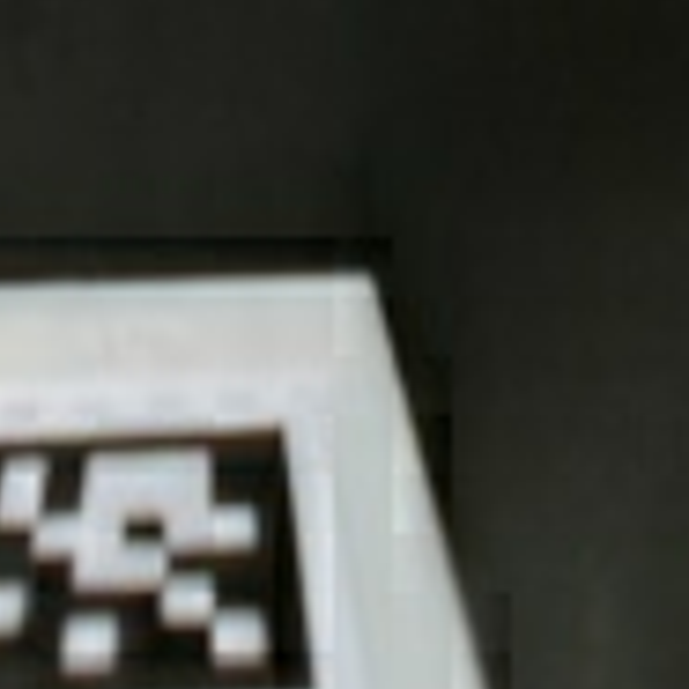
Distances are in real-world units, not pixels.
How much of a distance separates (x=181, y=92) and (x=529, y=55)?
28 millimetres

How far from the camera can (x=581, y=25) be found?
0.09 metres

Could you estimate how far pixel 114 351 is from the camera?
83 mm

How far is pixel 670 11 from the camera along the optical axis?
0.309ft

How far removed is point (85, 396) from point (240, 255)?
1.9 centimetres

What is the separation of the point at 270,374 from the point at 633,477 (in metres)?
0.04

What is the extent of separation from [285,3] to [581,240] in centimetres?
2.7

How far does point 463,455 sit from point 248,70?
0.03m

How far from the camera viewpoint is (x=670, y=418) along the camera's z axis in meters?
0.10

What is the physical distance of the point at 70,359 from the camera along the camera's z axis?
8.3 cm

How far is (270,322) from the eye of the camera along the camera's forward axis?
8.7cm

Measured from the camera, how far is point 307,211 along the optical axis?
94 millimetres

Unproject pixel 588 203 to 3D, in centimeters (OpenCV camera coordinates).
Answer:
(2.0, -0.6, 9.7)

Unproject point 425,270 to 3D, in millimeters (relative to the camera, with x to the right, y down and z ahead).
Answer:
(7, -3, 96)

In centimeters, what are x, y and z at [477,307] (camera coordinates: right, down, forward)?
(1.1, -0.2, 9.7)

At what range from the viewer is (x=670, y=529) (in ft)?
0.34

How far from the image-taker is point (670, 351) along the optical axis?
100 millimetres
